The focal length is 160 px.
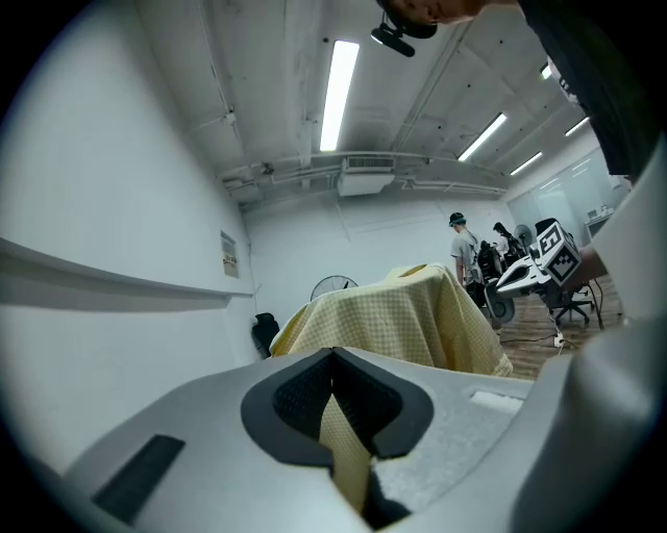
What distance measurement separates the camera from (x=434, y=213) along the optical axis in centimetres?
341.8

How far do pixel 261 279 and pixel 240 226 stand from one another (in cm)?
97.4

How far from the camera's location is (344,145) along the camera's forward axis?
2.324 metres

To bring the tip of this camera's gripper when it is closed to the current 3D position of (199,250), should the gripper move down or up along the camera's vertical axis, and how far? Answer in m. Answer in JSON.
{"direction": "up", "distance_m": 0.204}

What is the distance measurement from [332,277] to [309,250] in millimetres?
720

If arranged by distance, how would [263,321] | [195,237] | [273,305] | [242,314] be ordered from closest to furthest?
[195,237] < [242,314] < [263,321] < [273,305]

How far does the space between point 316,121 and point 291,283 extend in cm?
249.2

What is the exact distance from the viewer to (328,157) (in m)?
2.366

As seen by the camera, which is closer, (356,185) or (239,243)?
(239,243)

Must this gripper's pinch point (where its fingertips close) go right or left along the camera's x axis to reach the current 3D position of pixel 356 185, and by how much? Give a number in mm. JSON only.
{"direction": "right", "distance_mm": 412}

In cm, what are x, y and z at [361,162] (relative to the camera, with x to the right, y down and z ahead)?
(43.4, -165.7, 223.4)

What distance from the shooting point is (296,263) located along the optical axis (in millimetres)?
2672

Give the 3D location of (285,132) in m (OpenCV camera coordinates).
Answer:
(-0.661, -1.824, 1.715)

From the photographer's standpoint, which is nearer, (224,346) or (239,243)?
(224,346)

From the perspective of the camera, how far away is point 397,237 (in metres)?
3.106

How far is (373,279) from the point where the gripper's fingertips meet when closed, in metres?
2.834

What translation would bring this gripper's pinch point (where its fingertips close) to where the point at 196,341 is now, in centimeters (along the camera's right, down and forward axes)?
(-116.7, 58.5, 90.0)

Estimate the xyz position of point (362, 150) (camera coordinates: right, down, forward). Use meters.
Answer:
(0.522, -2.150, 2.506)

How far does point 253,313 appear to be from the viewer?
224.6cm

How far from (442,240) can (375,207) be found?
5.919 feet

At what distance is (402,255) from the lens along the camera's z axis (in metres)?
3.041

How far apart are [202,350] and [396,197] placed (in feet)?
13.616

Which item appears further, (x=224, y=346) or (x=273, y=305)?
(x=273, y=305)

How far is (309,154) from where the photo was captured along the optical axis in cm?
190.8

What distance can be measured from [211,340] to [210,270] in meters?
0.686

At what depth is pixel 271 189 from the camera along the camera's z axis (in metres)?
2.586

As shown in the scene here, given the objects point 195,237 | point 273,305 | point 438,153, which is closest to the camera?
point 195,237
